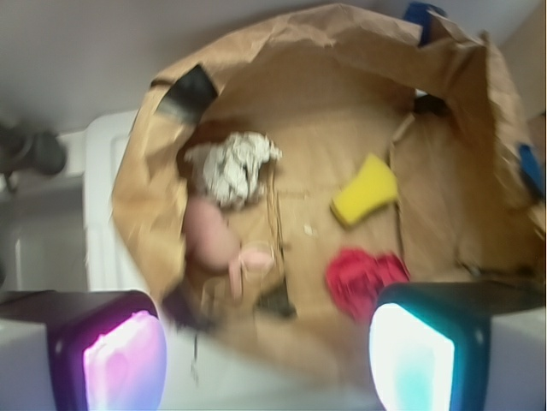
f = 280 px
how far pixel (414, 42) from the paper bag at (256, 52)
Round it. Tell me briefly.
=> Looks like 11 centimetres.
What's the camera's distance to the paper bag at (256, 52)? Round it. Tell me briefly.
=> That's 17 centimetres.
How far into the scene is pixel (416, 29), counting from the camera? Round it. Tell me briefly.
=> It's 18 centimetres away.
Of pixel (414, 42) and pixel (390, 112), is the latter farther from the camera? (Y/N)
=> Y
